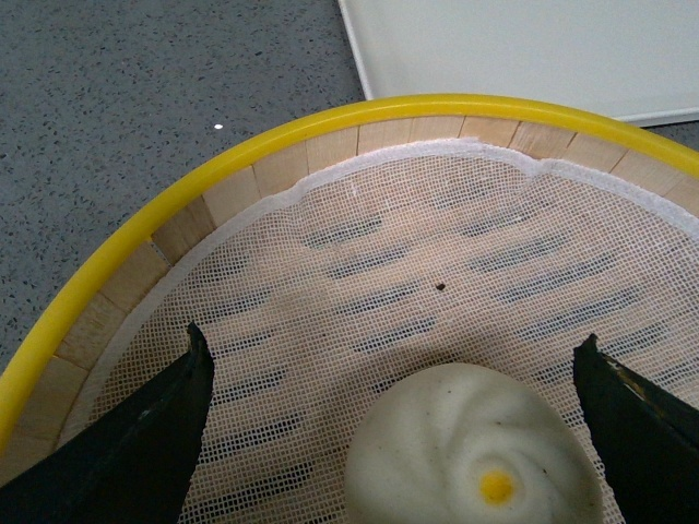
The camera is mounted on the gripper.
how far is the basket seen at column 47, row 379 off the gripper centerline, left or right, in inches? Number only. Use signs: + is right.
-3.0
